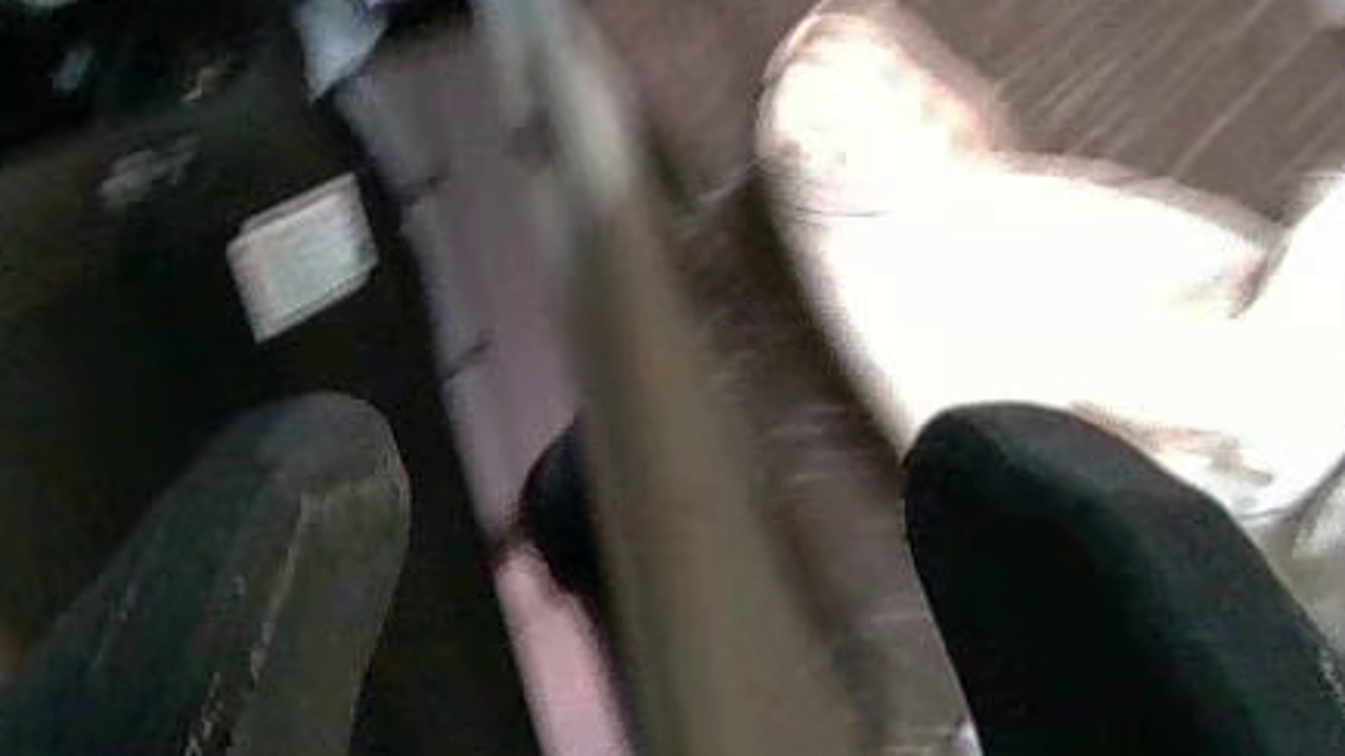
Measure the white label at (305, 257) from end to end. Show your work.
Actual span ≈ 6.5 cm
Endpoints: (239, 288), (366, 229)
Span in pixels = sqrt((366 - 239)^2 + (288 - 229)^2) = 140 px
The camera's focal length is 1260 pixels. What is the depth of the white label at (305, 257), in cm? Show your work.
Depth = focal length * actual span / span in pixels = 1260 * 6.5 / 140 = 58.5 cm
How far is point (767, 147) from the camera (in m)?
0.336
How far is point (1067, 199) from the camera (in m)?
0.361
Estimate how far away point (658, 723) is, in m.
0.782
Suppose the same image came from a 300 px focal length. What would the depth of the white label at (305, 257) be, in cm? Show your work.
Depth = focal length * actual span / span in pixels = 300 * 6.5 / 140 = 13.9 cm
